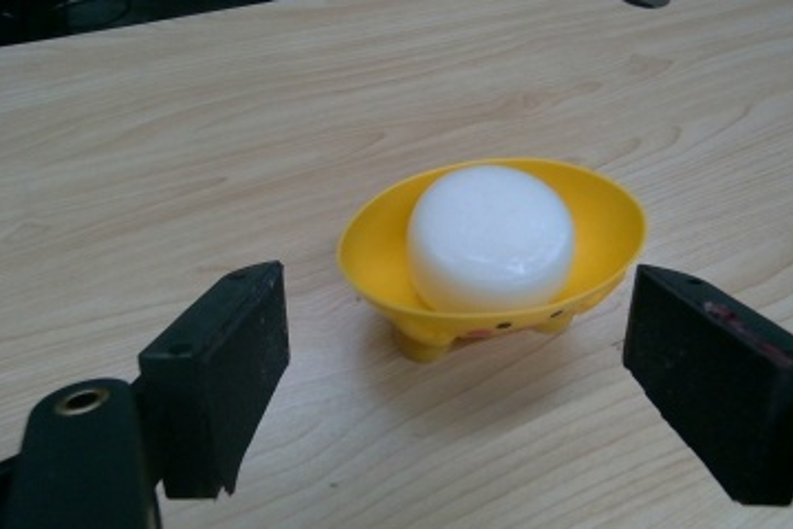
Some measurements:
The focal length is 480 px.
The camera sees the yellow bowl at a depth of 210 mm.
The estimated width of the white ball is 63 mm.
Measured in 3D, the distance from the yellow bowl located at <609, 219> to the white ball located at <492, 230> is 64 mm.
